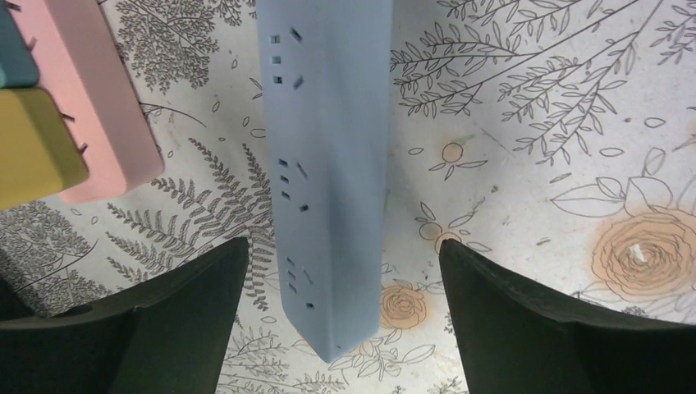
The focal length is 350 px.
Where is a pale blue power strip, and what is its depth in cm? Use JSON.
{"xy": [325, 37], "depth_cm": 9.9}
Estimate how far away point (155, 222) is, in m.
0.192
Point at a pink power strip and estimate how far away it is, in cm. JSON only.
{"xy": [61, 25], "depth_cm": 13.5}
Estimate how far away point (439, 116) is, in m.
0.139
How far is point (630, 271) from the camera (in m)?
0.144
